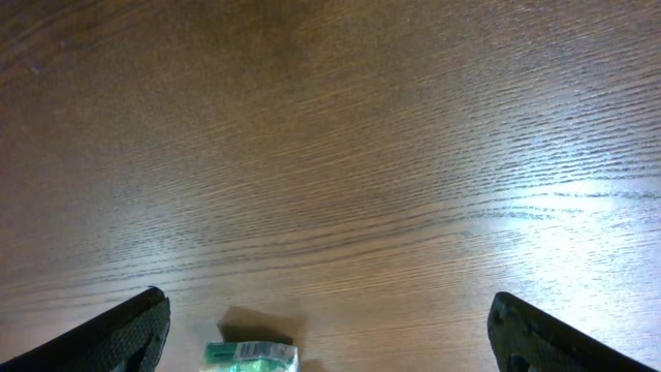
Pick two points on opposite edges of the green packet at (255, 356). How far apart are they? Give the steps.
Real size ~ 7.1 cm
Edges: (205, 356), (296, 356)
Size in the image = 296 - 205 = 91 px
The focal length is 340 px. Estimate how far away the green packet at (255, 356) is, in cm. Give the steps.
Depth = focal length * real size / size in the image = 340 * 7.1 / 91 = 26.5 cm
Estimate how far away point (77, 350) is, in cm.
6.2
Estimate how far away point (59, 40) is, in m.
0.177
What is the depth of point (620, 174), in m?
0.170
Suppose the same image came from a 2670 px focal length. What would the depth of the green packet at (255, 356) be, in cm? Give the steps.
Depth = focal length * real size / size in the image = 2670 * 7.1 / 91 = 208.3 cm
